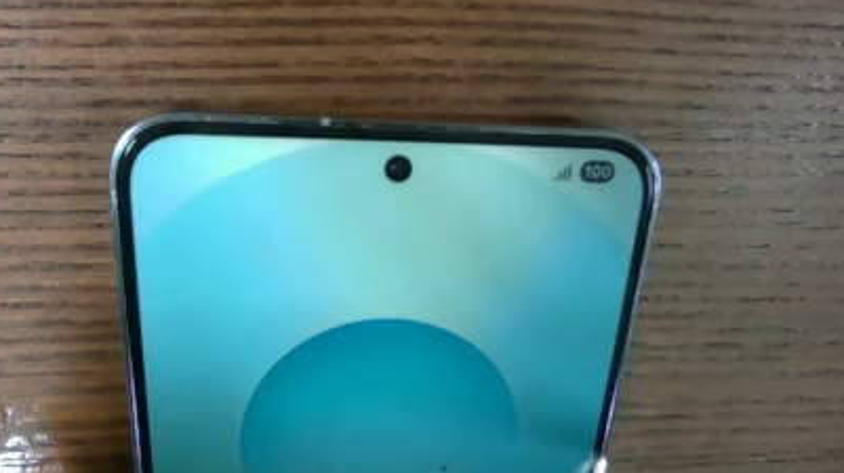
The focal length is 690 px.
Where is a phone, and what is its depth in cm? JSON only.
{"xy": [382, 268], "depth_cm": 9.0}
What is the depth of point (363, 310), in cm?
9.2
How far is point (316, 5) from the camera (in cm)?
8.6
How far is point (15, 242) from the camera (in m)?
0.091
